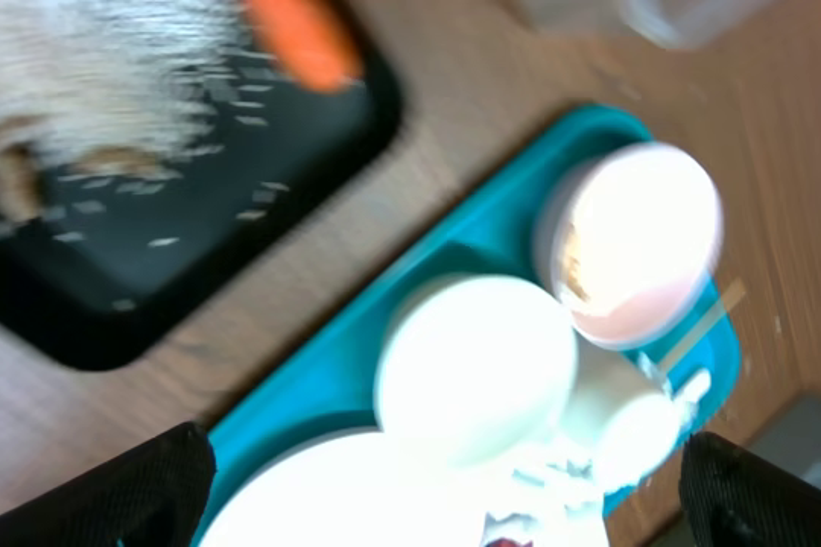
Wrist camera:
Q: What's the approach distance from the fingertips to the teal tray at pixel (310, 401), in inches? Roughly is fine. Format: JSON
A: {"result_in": 6}
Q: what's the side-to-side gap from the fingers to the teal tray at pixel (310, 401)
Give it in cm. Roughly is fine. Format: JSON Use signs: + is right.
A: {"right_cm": -8}
